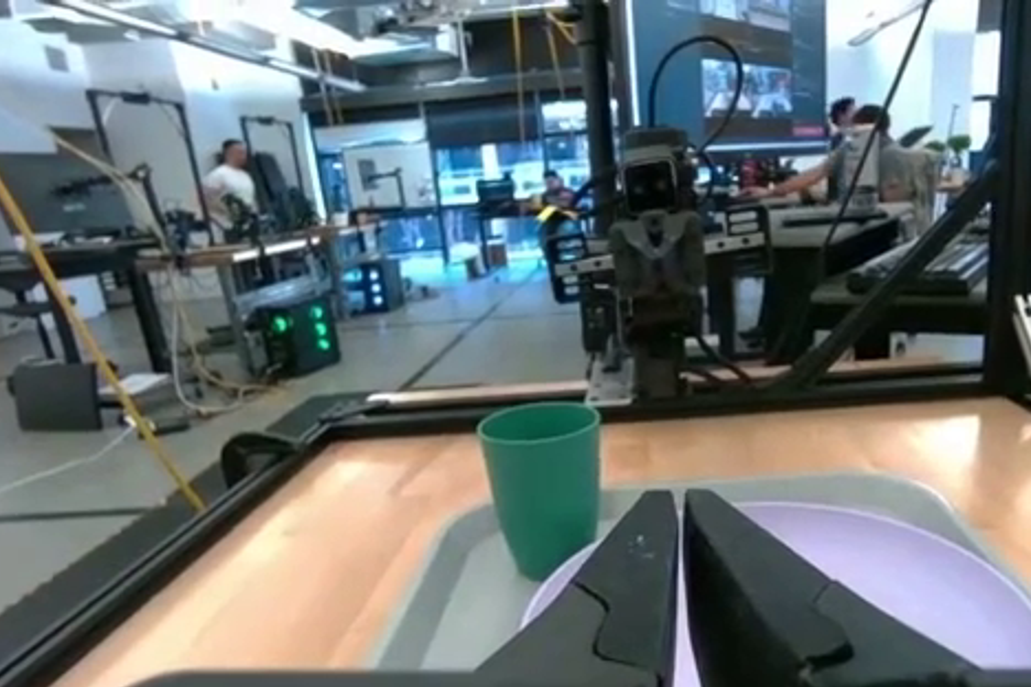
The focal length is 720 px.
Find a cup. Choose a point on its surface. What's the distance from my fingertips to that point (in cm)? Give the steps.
Where the fingertips would meet: at (688, 528), depth ≈ 11.0 cm
Cup: at (545, 487), depth ≈ 44.8 cm
Ahead = object depth − fingertip depth = 44.8 − 11.0 = 33.8 cm
Right of the fingertips ≈ -5.8 cm
Down from the fingertips ≈ 3.3 cm
Total distance = √(ahead² + right² + down²) = √(33.8² + (-5.8)² + 3.3²) = 34.5 cm
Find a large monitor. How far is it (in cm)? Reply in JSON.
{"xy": [796, 34], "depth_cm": 149.3}
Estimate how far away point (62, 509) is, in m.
2.95
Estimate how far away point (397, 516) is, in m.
0.60
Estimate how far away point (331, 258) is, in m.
5.65
